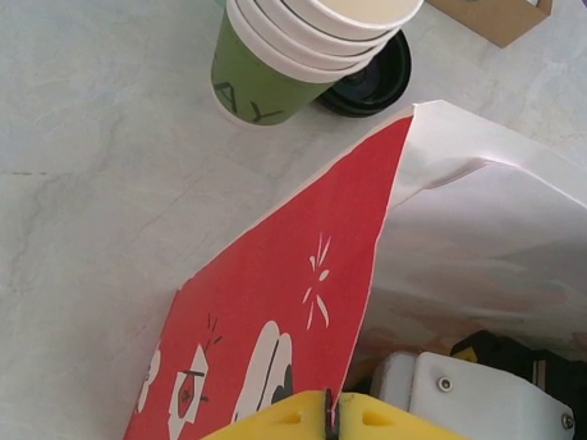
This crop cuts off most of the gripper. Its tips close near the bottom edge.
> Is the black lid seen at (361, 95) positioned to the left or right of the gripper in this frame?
right
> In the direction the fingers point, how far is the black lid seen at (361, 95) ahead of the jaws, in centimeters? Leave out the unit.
32.5
